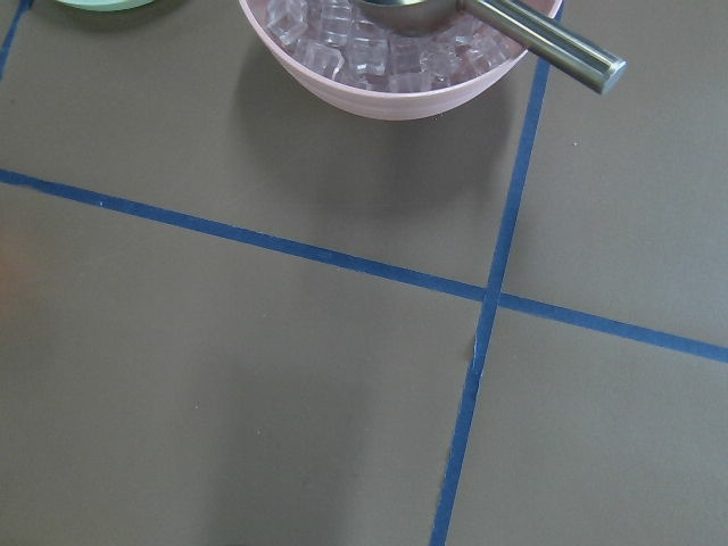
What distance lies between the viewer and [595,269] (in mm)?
370

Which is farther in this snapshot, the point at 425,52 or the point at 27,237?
the point at 27,237

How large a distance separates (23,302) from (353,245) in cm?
23.7

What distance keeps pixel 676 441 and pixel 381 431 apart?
197 mm

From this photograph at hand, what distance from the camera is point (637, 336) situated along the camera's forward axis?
36.2 centimetres

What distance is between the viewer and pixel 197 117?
15.42 inches

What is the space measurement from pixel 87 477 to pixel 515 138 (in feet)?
1.249

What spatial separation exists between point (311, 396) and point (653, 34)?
1.216 feet

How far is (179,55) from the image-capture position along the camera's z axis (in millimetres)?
400

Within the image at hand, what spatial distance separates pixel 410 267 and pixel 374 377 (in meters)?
0.080

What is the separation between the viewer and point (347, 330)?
1.198 feet

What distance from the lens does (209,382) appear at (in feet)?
1.183

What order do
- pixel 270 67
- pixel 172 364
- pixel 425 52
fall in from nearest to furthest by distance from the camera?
pixel 425 52, pixel 172 364, pixel 270 67

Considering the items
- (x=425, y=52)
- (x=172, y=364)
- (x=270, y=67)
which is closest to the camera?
(x=425, y=52)

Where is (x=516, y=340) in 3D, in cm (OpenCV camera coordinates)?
(10.4, 4.8, 36.2)

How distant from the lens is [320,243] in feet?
1.230

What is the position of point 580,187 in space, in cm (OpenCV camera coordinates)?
(15.5, -6.1, 37.9)

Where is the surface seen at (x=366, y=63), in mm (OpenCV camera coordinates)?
(1, -136, 344)

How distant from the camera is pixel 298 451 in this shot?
1.157 ft

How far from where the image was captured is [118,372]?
0.362 m

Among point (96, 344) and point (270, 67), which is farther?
point (270, 67)

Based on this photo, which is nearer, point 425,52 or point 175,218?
point 425,52

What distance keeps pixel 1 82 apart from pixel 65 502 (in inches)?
12.27
